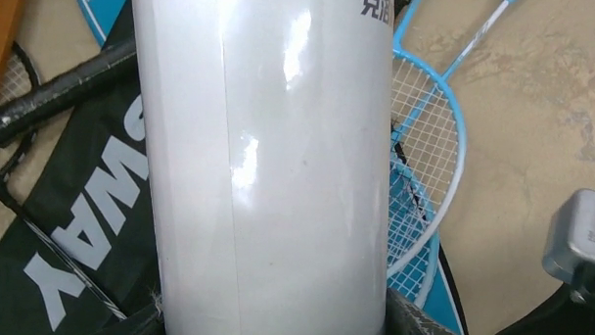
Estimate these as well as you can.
If the black racket shaft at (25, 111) slides right in the image, does the sideways gap between it and the white tube get smaller?
=> yes
If the gripper always grabs whichever remaining object is closest to the camera, would it grab the black racket shaft later than the white tube?
=> yes
If the camera faces along -z, as in OpenGL, which would have the smaller z coordinate, the white tube or the black racket shaft?
=> the black racket shaft
If the white tube and the black racket shaft traded places in a tray, with the black racket shaft moving to where the white tube is, which way in the image would the black racket shaft move, right or left?
=> right
